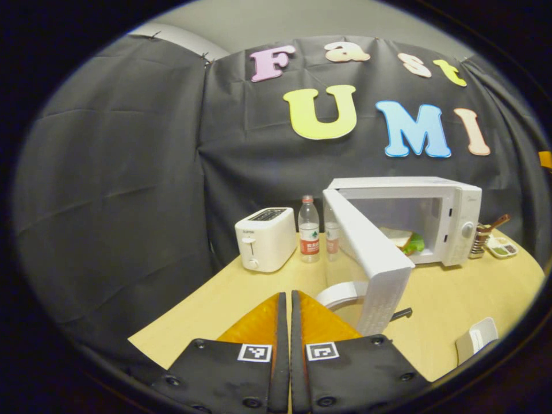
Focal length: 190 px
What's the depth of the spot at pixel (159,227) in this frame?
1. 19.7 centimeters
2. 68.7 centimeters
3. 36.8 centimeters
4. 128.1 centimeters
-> 2.
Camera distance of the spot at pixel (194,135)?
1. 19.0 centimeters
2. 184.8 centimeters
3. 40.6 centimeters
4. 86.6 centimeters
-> 4.
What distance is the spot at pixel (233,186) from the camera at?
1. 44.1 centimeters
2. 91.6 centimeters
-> 2.
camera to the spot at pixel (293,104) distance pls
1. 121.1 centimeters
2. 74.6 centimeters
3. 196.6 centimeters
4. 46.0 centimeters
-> 2.
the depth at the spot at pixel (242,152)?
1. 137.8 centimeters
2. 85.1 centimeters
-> 2.
